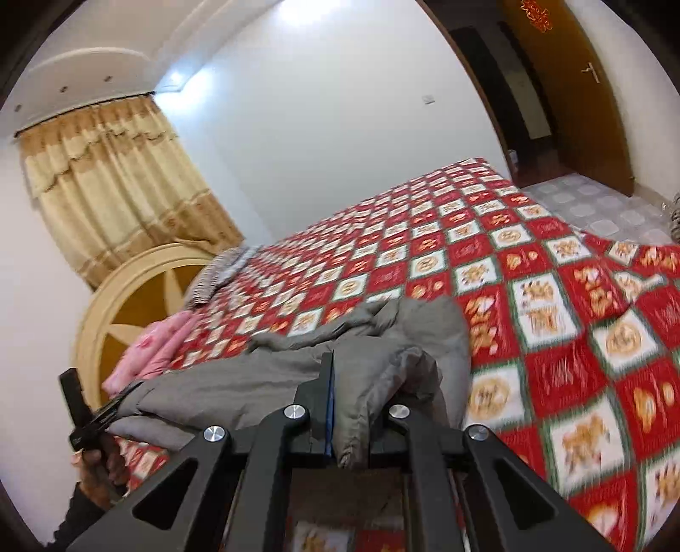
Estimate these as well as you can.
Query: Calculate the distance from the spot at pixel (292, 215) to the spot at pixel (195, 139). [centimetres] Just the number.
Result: 136
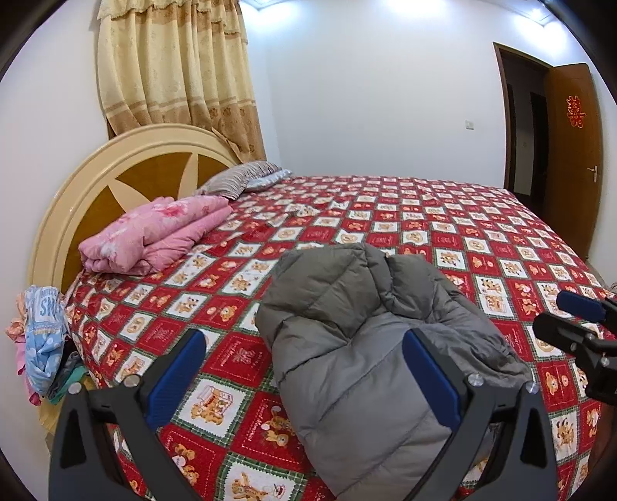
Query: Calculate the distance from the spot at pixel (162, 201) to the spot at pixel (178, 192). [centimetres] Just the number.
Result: 35
